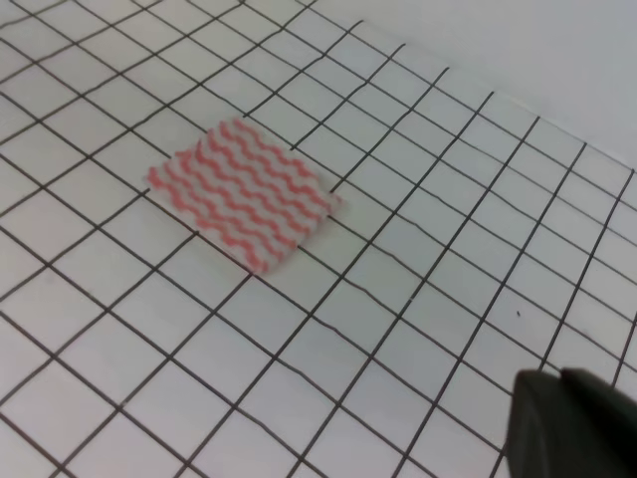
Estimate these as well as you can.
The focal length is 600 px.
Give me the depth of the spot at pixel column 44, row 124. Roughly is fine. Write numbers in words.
Forty-two centimetres.
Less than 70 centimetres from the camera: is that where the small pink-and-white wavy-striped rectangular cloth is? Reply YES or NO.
YES.
